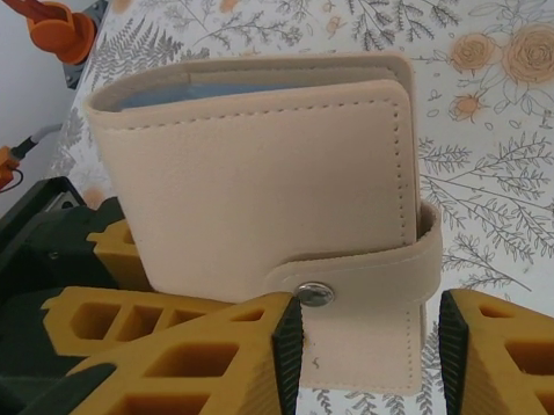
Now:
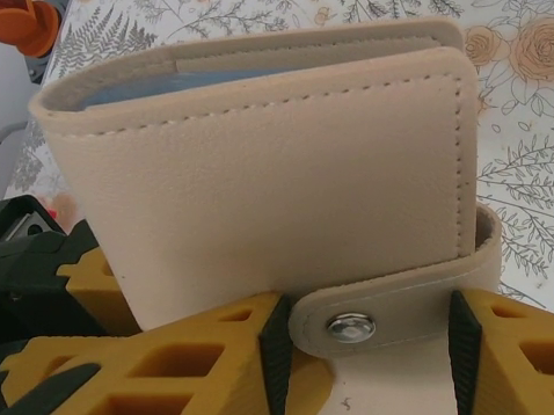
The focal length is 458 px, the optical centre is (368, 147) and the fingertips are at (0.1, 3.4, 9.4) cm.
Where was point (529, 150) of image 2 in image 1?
[518, 145]
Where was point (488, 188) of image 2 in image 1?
[481, 181]
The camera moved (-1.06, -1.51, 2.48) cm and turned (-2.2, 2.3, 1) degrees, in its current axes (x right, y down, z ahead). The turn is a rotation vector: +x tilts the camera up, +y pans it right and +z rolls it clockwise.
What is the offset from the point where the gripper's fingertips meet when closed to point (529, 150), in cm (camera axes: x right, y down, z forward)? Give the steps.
Match in image 1: (518, 145)
Lens distortion: small
With the camera's turn undone = (518, 145) rotated by (2.2, -2.3, -1) degrees = (498, 125)
Shift in x = 498 - 529 = -31 px
Pixels from centre = 498 - 368 = 130 px
Depth = (focal length * move right - pixels from centre * move ahead) / shift = (458 * (-1.06) - 130 * 2.48) / (-31) = (-485.48 - 322.4) / (-31) = -807.88 / (-31) = 26.1 cm
Right of the camera = (x - centre x) * depth / focal length = (529 - 368) * 26.1 / 458 = 9.2 cm
Down from the camera = (y - centre y) * depth / focal length = (150 - 147) * 26.1 / 458 = 0.2 cm
Offset = (right, down, depth) - fingertips = (9.2, 0.2, 26.1) - (0.1, 3.4, 9.4) = (9.1, -3.2, 16.7) cm
Would the fingertips close on that exact spot? no
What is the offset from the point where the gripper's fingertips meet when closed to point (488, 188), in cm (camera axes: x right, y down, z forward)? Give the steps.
Match in image 1: (481, 181)
Lens distortion: small
With the camera's turn undone = (481, 181) rotated by (2.2, -2.3, -1) degrees = (462, 161)
Shift in y = 161 - 188 = -27 px
Pixels from centre = 161 - 147 = 14 px
Depth = (focal length * move down - pixels from centre * move ahead) / shift = (458 * (-1.51) - 14 * 2.48) / (-27) = (-691.58 - 34.72) / (-27) = -726.3 / (-27) = 26.9 cm
Right of the camera = (x - centre x) * depth / focal length = (488 - 368) * 26.9 / 458 = 7.0 cm
Down from the camera = (y - centre y) * depth / focal length = (188 - 147) * 26.9 / 458 = 2.4 cm
Offset = (right, down, depth) - fingertips = (7.0, 2.4, 26.9) - (0.1, 3.4, 9.4) = (6.9, -1.0, 17.5) cm
Would the fingertips close on that exact spot? no
